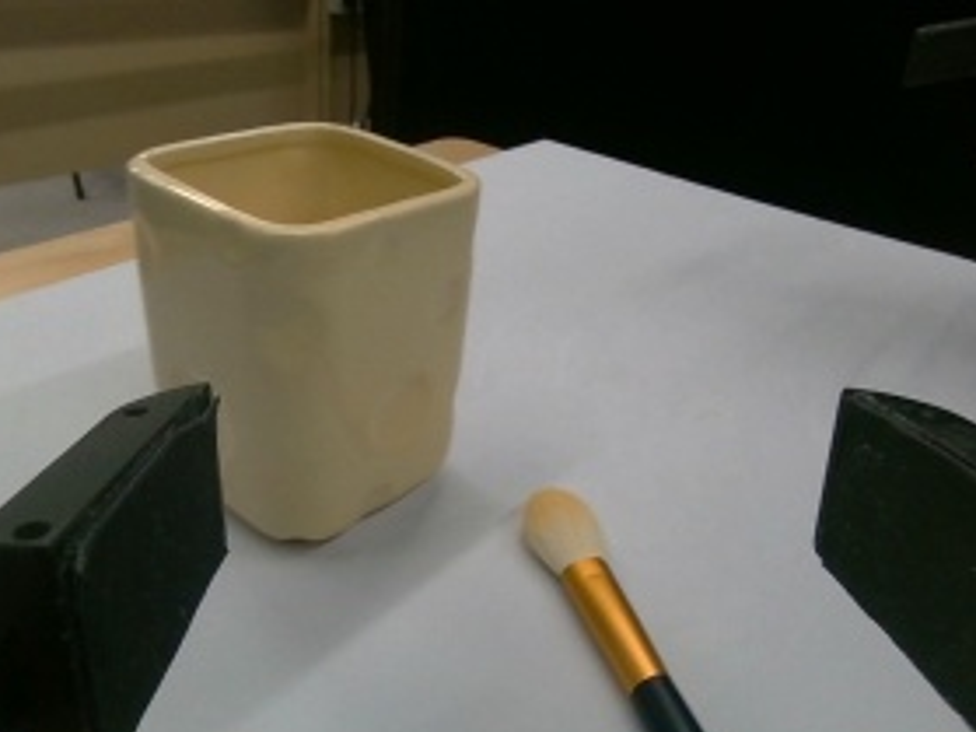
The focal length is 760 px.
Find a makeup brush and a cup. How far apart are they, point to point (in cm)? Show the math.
Makeup brush: pixel (561, 523), depth ≈ 25.1 cm
Cup: pixel (299, 204), depth ≈ 27.0 cm
Difference across the image ≈ 14.3 cm
Depth difference = 27.0 - 25.1 = 1.9 cm
Straight-line distance = √(difference across the image² + depth difference²) = √(14.3² + 1.9²) = 14.4 cm
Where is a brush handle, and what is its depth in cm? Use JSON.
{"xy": [669, 719], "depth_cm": 19.6}
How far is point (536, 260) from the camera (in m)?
0.461
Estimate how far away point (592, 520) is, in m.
0.256
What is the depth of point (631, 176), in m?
0.608
